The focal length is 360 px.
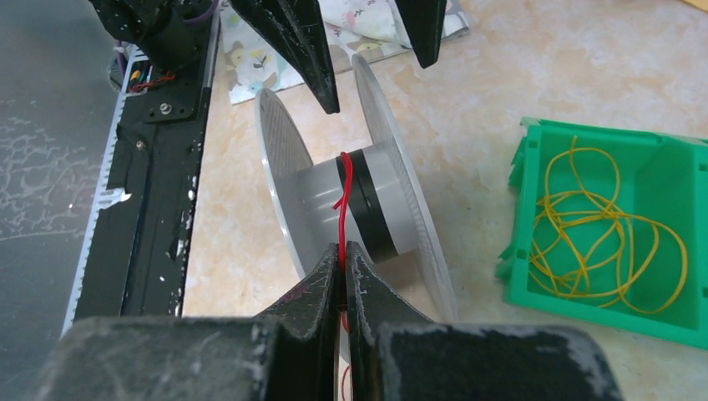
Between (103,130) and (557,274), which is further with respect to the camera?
(103,130)

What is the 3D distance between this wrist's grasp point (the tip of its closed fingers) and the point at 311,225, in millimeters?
60

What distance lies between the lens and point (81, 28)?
1.739 ft

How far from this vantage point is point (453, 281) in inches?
12.98

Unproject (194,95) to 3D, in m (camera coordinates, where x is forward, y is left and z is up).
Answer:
(0.444, 0.197, 0.133)

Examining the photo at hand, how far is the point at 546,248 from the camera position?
321 mm

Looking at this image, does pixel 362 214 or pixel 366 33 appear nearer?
pixel 362 214

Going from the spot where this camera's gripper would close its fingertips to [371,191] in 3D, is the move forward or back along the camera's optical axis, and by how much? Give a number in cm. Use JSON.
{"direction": "forward", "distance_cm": 6.1}

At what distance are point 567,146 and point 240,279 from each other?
0.333 metres

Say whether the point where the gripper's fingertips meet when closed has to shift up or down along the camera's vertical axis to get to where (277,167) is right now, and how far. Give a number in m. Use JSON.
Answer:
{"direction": "up", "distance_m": 0.039}

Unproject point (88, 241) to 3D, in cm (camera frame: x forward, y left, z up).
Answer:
(40.2, 29.8, -4.3)

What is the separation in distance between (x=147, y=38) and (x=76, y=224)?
22.9cm

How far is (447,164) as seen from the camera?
0.369 metres

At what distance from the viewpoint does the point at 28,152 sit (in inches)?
18.12

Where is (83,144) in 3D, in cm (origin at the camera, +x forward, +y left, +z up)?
(45.0, 34.1, 7.3)

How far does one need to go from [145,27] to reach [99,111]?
0.503 feet

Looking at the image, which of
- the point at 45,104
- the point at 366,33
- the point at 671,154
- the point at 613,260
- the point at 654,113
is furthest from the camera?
the point at 45,104

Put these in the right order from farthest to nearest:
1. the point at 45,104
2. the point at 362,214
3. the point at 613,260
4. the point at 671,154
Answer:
the point at 45,104, the point at 613,260, the point at 671,154, the point at 362,214

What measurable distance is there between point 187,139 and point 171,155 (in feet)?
0.086

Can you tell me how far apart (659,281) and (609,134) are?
12.6cm

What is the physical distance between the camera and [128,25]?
0.374 m

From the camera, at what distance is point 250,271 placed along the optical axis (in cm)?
36.5

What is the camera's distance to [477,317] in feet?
1.039

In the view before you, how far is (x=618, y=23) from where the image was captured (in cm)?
39.1

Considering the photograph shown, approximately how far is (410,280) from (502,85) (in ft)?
0.763

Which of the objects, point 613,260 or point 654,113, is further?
point 654,113

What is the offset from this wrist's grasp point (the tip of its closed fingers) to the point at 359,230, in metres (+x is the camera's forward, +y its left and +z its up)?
(0.066, -0.007, 0.004)
